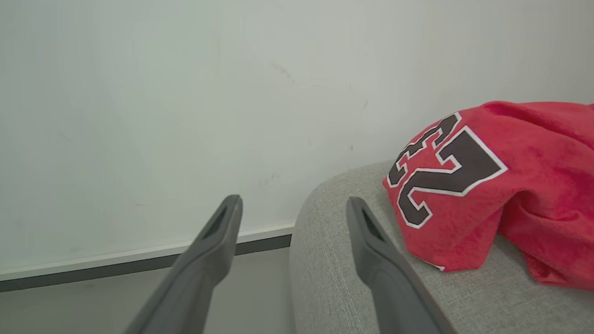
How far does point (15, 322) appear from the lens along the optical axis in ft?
1.78

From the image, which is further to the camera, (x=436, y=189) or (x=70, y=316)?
(x=70, y=316)

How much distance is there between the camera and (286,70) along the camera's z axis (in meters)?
0.50

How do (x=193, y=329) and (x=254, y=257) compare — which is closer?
(x=193, y=329)

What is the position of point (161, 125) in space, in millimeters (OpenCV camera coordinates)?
(-255, -78, 508)

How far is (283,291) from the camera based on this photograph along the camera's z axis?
57.0 centimetres

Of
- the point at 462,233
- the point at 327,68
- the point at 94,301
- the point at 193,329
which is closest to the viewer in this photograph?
the point at 193,329

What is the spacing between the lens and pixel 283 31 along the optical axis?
1.533 feet

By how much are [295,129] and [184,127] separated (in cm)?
21.4

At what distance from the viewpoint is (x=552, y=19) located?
0.51 m

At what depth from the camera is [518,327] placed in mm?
137

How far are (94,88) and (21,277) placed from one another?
530mm

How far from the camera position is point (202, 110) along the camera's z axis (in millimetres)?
506

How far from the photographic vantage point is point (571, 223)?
0.14m

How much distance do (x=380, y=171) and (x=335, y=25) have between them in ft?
0.97

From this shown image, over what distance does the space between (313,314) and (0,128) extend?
0.64m

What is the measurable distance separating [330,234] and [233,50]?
0.37m

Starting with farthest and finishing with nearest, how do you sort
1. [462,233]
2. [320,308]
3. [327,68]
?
[327,68] → [320,308] → [462,233]

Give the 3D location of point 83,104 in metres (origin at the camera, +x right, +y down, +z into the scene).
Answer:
(-0.379, -0.111, 0.473)

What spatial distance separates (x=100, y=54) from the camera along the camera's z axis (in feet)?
1.46

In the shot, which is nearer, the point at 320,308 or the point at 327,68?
the point at 320,308

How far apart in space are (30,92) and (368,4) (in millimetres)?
599

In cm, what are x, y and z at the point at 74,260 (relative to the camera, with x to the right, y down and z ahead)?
(-53.5, 22.4, 61.2)
